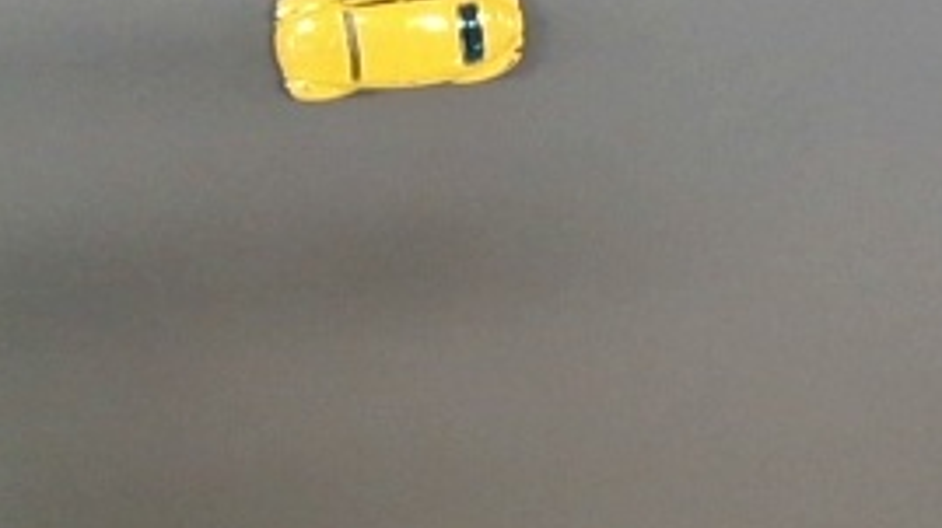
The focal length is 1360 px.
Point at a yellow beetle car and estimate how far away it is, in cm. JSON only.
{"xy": [435, 29], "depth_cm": 55.3}
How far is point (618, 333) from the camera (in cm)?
61.7
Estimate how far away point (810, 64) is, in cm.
59.2
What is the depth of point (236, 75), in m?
0.59
